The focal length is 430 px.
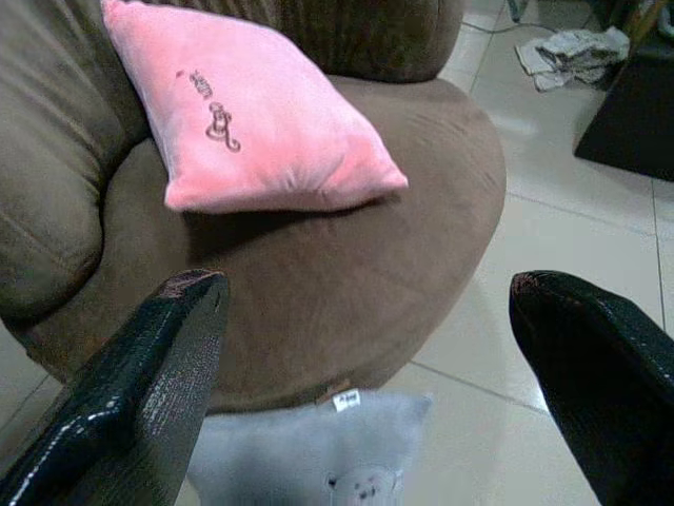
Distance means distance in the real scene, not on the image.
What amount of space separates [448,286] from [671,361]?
1.548 feet

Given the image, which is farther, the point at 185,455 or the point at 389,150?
the point at 389,150

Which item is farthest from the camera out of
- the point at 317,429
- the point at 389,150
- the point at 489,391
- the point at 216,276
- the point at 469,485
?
the point at 489,391

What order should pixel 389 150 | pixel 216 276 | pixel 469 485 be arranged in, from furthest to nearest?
pixel 469 485
pixel 389 150
pixel 216 276

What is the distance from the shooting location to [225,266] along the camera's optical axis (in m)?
0.481

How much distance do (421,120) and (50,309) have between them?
21.84 inches

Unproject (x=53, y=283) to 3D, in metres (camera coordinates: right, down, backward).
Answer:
(-0.293, 0.035, -0.446)

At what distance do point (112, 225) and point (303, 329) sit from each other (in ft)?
0.936

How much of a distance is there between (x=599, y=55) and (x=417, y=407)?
1.352 m

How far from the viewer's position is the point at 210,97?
16.43 inches

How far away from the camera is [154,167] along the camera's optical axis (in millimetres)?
598

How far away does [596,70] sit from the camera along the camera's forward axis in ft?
4.358

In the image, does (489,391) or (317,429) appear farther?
(489,391)

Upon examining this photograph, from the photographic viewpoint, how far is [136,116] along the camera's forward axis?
617 mm

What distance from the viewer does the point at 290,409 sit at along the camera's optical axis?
456 mm

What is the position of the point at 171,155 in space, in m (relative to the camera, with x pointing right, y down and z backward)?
(-0.152, -0.088, -0.398)

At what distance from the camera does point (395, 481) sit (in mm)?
441

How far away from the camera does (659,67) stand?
928 mm

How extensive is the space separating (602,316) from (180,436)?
75 mm

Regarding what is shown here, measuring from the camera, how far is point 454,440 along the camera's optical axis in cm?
73.0

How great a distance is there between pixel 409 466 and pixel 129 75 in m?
0.559

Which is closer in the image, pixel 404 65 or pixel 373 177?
pixel 373 177

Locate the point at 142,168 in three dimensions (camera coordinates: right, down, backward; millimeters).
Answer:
(-269, -114, -600)
